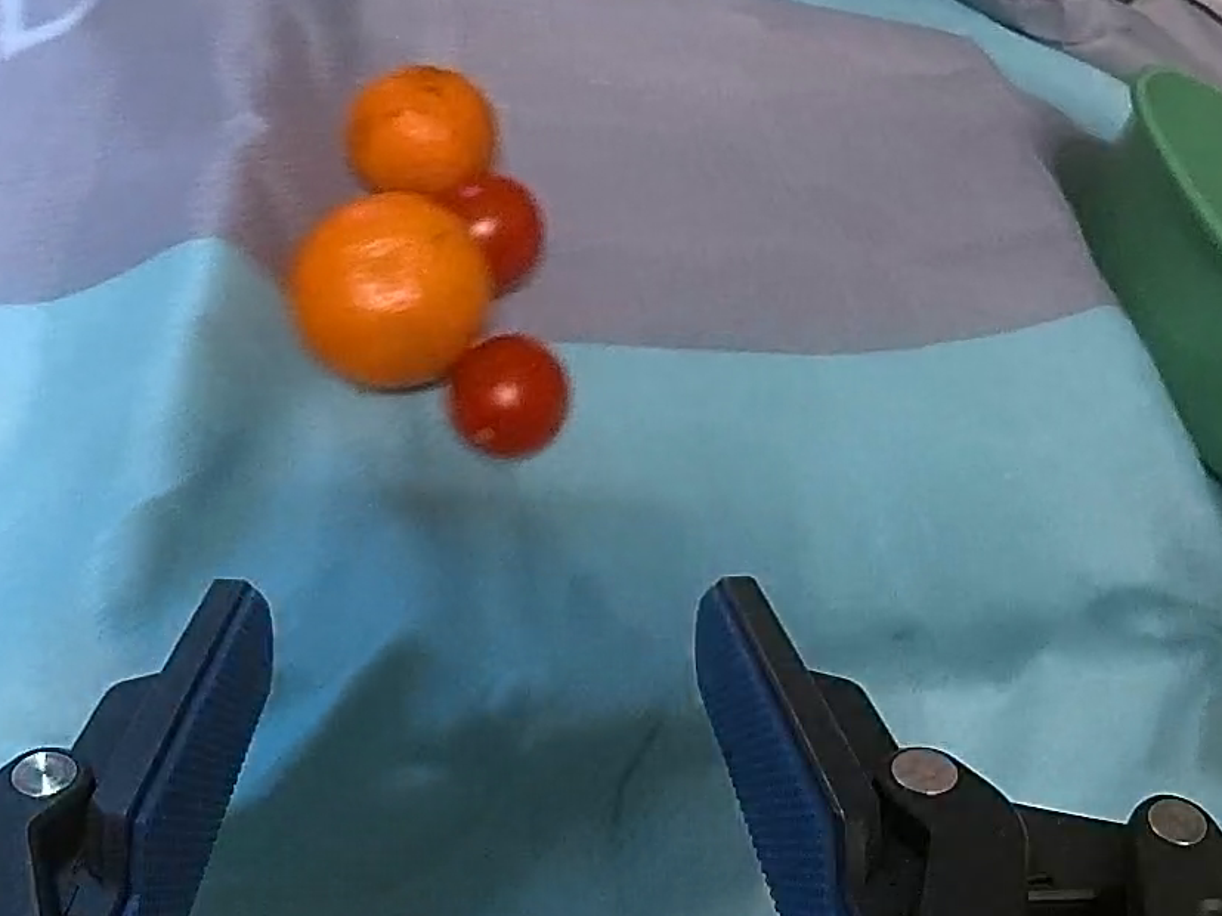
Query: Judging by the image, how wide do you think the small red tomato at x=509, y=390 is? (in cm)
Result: That'd be about 2.7 cm.
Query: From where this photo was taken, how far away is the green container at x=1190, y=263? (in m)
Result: Estimated at 0.237 m.
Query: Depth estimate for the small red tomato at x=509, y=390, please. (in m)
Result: The camera is 0.202 m from the small red tomato at x=509, y=390.
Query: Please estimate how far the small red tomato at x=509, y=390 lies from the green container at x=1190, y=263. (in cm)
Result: Approximately 23.3 cm.
